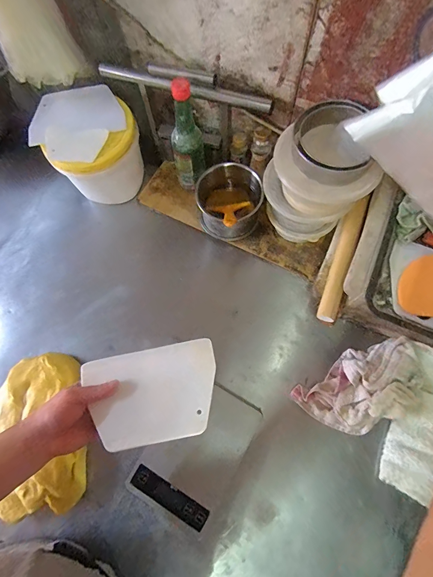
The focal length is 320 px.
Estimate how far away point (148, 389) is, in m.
0.448
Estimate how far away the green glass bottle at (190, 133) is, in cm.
62.9
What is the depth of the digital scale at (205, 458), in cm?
58.1
